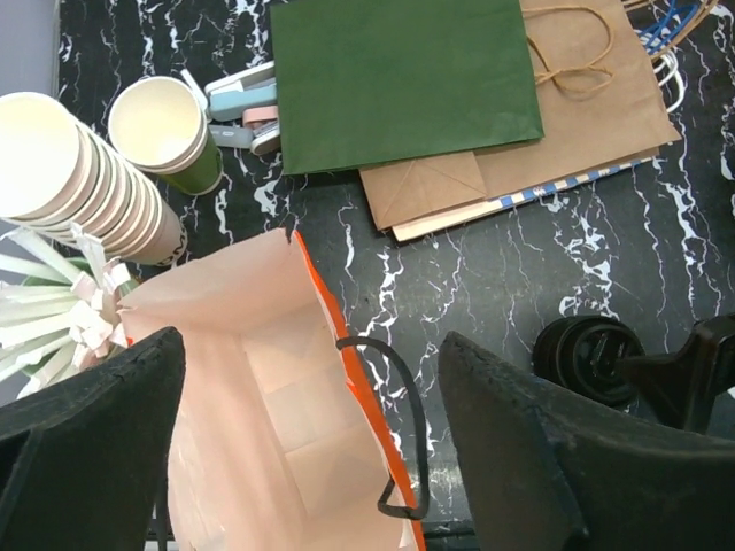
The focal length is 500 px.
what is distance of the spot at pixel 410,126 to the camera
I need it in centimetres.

around 52.4 cm

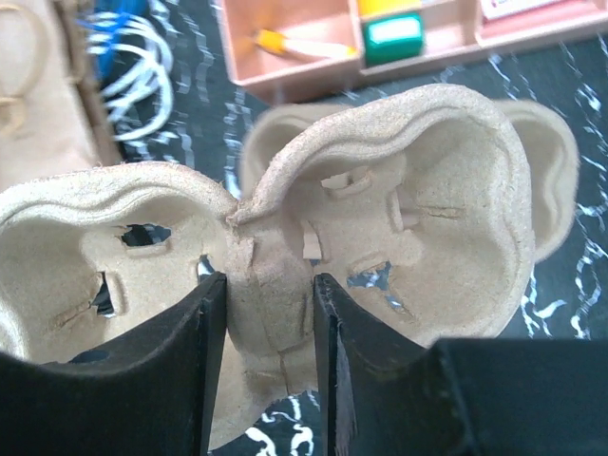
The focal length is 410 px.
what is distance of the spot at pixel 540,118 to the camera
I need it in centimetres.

around 25.3 cm

